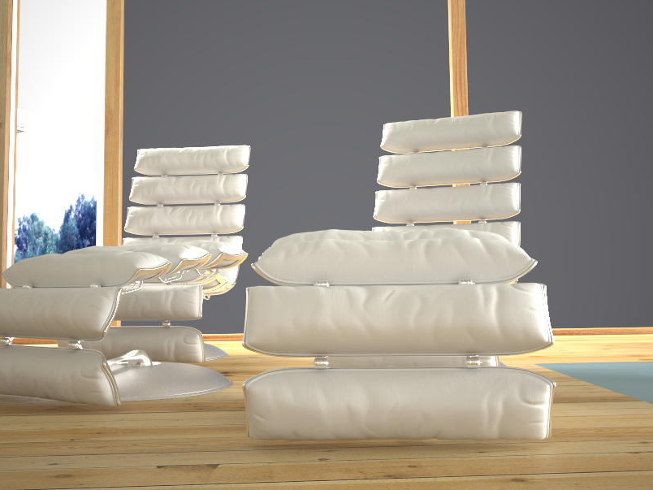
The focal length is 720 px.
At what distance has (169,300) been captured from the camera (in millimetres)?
2609

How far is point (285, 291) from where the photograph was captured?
135 cm

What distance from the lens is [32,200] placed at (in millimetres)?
25780

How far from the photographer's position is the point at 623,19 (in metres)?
4.03

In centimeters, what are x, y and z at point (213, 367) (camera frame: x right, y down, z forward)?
(-41, 44, 263)

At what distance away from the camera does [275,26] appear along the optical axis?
392 cm

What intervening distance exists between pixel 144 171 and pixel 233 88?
731mm

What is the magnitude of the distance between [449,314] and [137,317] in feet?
5.36

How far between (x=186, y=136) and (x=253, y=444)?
273cm

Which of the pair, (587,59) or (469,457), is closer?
(469,457)

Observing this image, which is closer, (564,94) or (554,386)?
(554,386)

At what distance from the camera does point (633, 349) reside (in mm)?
3092

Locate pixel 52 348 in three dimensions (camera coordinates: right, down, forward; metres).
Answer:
(-0.71, 0.26, 1.86)

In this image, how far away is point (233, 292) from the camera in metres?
3.83

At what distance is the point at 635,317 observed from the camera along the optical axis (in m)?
3.95

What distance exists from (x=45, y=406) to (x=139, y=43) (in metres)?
2.54

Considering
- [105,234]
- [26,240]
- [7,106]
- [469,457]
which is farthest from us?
[26,240]

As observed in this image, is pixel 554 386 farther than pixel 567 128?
No

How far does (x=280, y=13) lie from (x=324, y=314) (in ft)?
9.75

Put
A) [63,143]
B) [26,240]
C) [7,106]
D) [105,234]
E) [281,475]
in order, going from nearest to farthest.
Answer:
[281,475], [7,106], [105,234], [26,240], [63,143]

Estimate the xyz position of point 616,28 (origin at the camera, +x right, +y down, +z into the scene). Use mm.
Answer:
(1635, -1220, 4029)

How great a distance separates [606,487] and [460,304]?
38 cm

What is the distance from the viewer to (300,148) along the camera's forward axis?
3890mm
